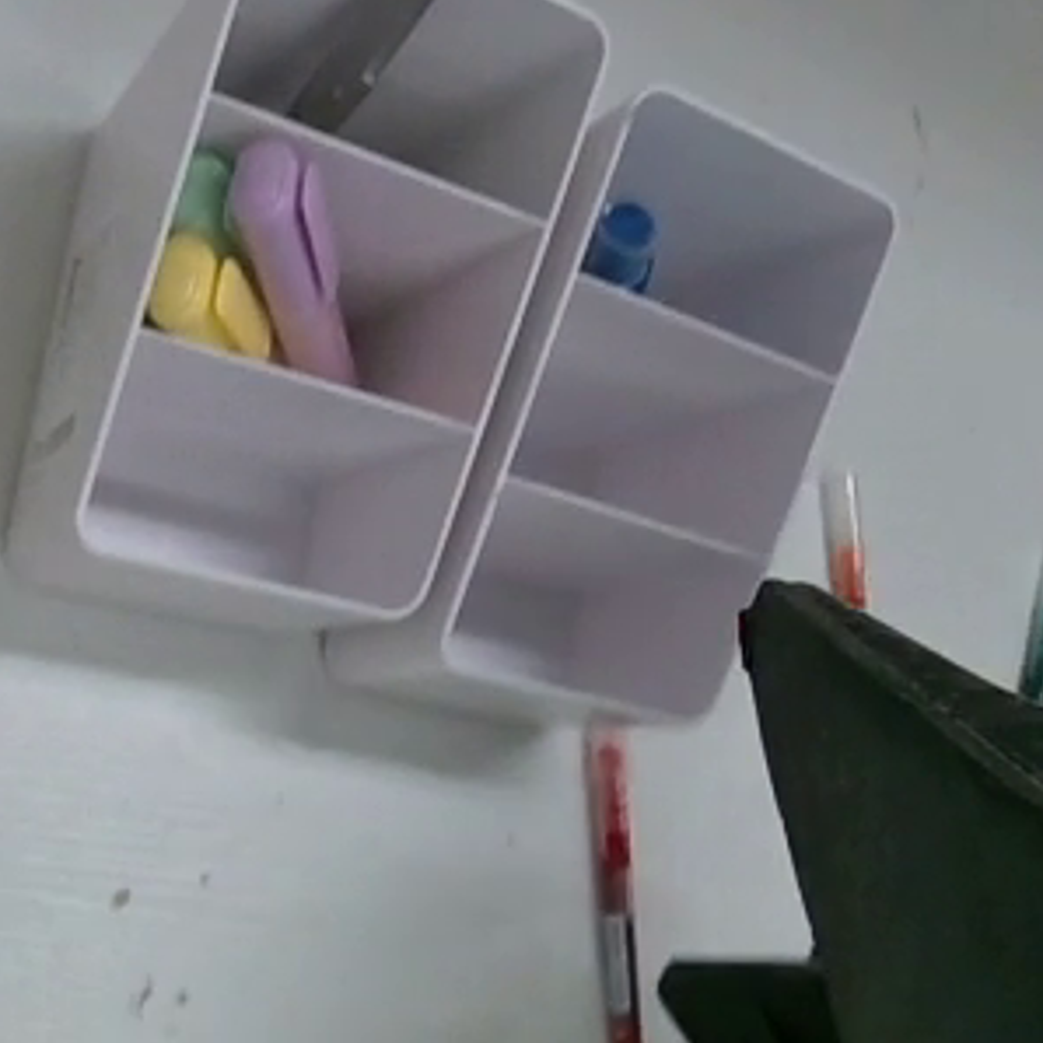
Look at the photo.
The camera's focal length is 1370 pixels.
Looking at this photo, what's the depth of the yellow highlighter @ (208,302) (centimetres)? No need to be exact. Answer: 31
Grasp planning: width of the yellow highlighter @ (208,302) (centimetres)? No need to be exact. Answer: 2
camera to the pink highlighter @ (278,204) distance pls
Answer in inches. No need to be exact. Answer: 12
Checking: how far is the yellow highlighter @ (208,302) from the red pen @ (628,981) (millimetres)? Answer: 268
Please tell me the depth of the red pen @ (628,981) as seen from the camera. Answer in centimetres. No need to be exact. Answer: 44
